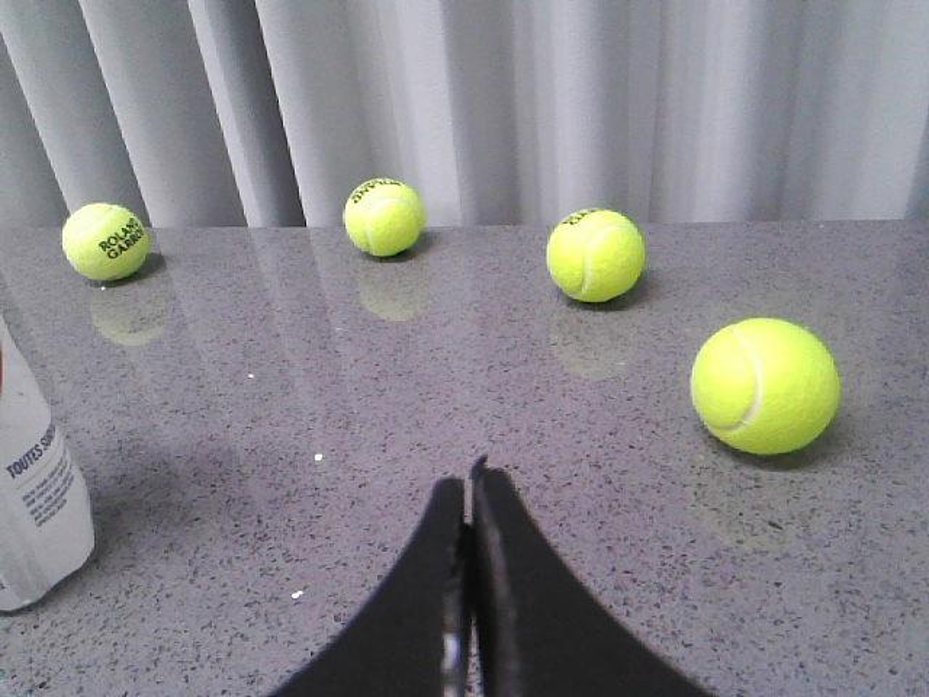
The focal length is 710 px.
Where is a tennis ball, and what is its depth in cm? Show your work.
Pixel: (765, 385)
Edge pixels: (765, 318), (765, 453)
Apparent span = 453 - 318 = 135 px
Real span ≈ 6.3 cm
Depth = focal length · real span / apparent span = 710 · 6.3 / 135 = 33.1 cm
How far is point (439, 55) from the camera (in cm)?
59.5
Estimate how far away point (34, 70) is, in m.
0.680
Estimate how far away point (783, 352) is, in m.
0.325
